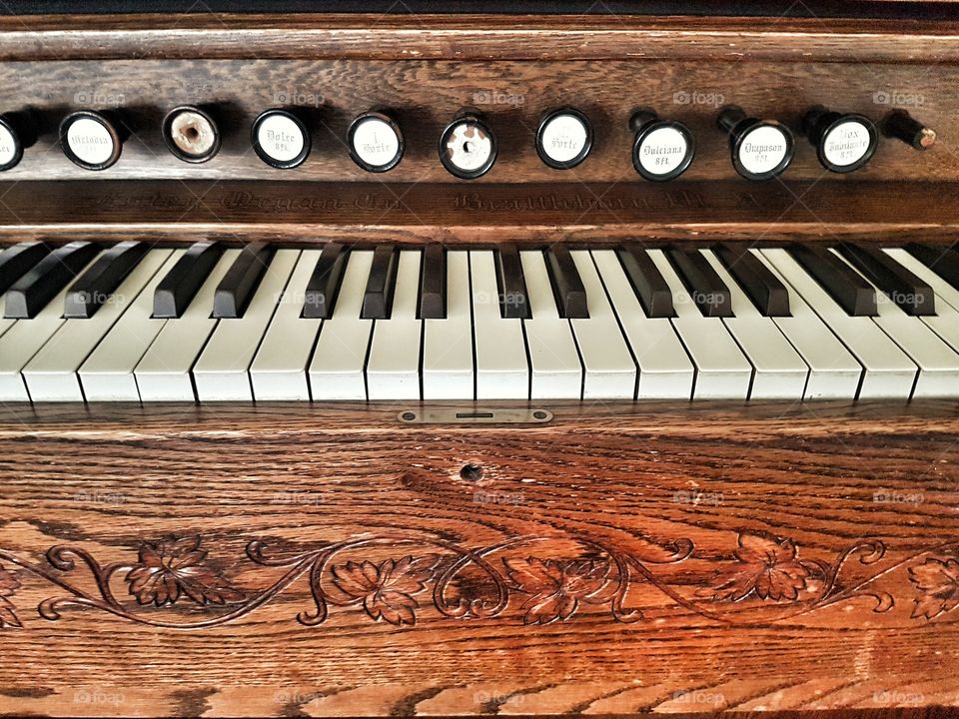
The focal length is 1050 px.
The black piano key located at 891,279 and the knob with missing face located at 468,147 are 195 millimeters apart.
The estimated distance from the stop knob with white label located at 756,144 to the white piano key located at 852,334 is 95 millimeters.
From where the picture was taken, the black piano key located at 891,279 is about 461 millimeters away.
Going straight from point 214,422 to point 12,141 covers 171 millimeters.
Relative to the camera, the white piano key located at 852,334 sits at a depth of 438 millimeters.
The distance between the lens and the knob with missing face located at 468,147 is 469 millimeters.
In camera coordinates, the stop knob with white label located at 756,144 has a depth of 466 millimeters.
